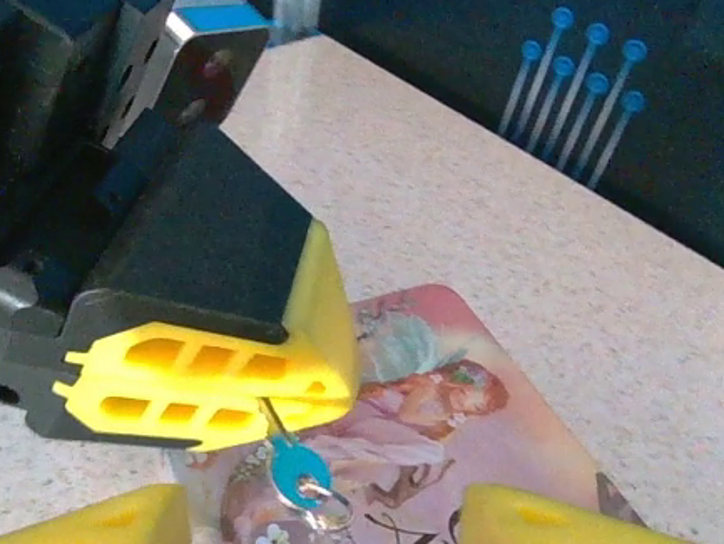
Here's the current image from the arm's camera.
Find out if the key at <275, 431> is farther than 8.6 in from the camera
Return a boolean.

false

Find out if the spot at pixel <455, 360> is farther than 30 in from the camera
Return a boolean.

false

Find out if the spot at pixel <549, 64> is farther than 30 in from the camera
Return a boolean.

false

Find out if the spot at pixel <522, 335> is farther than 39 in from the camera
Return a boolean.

false

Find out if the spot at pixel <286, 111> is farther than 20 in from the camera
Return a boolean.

true

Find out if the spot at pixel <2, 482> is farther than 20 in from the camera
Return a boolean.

false

